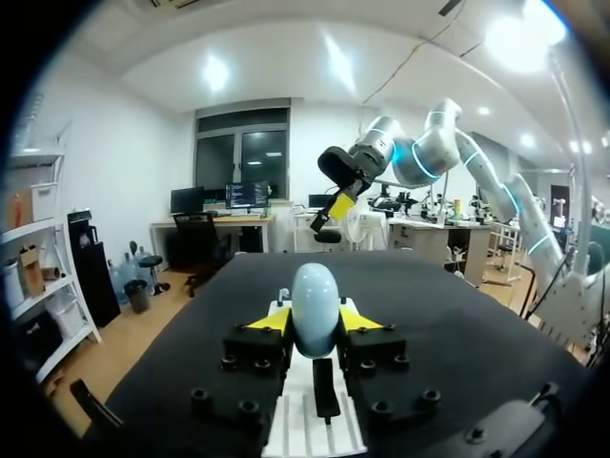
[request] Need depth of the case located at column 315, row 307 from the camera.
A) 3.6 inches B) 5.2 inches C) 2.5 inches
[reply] A
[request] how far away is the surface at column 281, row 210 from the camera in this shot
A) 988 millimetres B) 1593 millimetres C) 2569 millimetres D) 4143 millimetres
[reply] C
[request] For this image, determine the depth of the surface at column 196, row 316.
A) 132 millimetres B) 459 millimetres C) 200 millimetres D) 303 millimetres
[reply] D
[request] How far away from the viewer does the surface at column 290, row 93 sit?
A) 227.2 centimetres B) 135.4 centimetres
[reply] A
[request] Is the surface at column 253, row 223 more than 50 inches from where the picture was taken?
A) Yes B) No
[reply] A
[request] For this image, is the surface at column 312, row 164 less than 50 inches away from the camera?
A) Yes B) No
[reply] B
